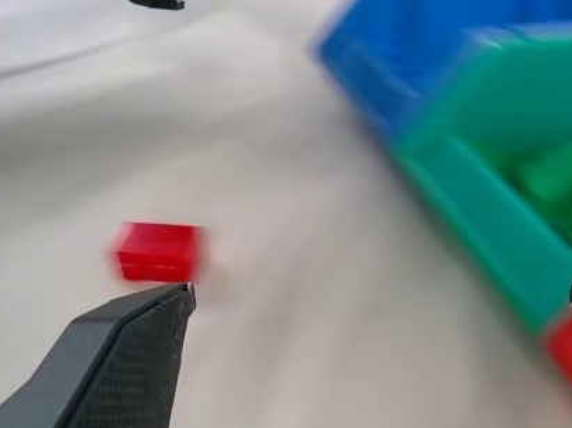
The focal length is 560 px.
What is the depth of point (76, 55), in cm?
37.0
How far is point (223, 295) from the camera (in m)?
0.230
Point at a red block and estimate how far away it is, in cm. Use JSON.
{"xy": [161, 253], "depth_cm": 21.8}
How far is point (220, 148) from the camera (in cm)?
30.1
